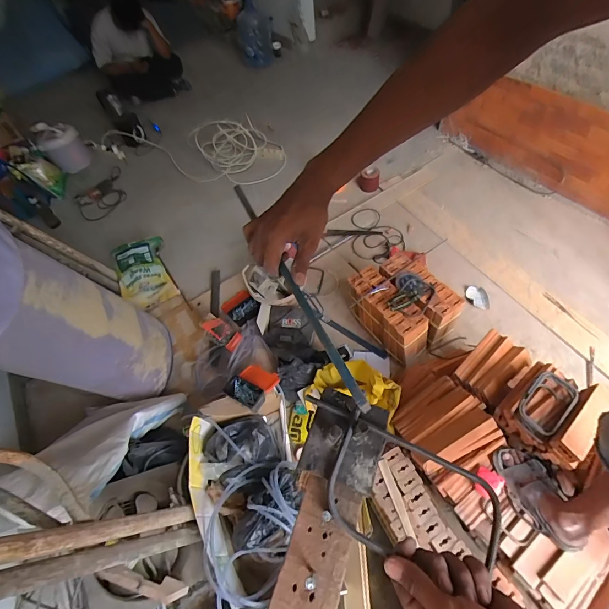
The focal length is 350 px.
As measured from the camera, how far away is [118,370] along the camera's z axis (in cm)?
122.9

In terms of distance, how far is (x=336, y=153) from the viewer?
0.418 meters

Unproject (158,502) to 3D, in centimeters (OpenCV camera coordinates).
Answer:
(-47.6, 64.5, 114.1)

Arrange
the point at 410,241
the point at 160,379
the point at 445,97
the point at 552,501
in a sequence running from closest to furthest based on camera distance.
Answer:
the point at 445,97 → the point at 552,501 → the point at 160,379 → the point at 410,241

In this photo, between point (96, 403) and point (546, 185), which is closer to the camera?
point (96, 403)

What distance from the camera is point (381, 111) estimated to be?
0.391 meters

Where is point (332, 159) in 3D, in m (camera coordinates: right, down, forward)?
(0.034, -0.174, 0.419)

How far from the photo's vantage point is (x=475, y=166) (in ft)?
6.679

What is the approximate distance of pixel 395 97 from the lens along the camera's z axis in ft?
1.248

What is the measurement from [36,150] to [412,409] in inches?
99.11

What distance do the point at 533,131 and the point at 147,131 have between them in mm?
2408

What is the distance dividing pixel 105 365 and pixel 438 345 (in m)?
1.248

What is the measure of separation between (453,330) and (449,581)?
4.072 feet

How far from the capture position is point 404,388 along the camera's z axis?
1.214 metres

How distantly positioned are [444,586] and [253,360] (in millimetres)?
1200

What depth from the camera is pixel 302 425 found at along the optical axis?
4.196ft

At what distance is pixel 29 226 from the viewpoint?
1330mm

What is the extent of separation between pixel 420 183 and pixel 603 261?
0.943 metres

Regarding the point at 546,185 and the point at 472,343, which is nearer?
the point at 472,343

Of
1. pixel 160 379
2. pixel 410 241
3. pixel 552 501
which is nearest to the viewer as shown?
pixel 552 501

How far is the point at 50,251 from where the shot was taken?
1431 mm

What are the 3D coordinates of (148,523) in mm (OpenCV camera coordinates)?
(-377, 531, 848)

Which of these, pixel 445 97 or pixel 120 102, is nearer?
pixel 445 97
